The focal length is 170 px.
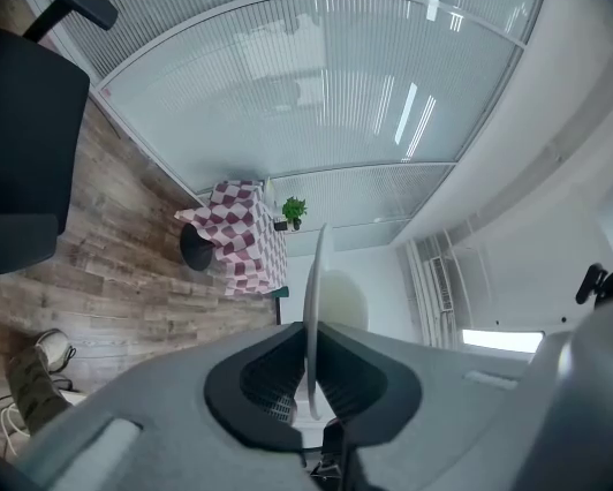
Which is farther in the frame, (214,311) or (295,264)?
(295,264)

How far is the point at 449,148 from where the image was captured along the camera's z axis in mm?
1057

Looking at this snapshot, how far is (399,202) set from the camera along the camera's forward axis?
6.022ft

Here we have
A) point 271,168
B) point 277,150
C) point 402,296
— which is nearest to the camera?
point 277,150

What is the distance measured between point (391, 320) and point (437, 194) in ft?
8.34

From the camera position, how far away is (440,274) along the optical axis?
7.963 feet

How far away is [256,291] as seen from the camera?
1127 millimetres

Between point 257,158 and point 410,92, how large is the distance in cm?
106.5

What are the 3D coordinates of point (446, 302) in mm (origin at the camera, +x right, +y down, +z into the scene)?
(2246, 944, 2278)

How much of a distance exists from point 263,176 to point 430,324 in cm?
337.8

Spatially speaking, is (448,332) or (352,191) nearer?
(352,191)

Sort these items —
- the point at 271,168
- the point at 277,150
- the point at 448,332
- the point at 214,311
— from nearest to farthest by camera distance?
the point at 277,150 → the point at 271,168 → the point at 214,311 → the point at 448,332

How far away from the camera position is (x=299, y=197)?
62.65 inches

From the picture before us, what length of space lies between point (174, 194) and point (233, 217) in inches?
26.30

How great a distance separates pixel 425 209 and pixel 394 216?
0.41 metres

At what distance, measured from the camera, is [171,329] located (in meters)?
0.96

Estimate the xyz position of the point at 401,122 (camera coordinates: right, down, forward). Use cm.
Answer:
(61.5, -79.6, 89.2)

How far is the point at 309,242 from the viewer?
271.3 cm

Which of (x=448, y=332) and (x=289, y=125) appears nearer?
(x=289, y=125)

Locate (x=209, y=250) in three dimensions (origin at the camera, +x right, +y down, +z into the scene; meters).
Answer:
(-0.906, 0.053, 1.507)

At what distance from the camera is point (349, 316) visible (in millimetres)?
125

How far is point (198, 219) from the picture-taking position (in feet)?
3.17

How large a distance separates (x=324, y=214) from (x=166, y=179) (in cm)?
155.7
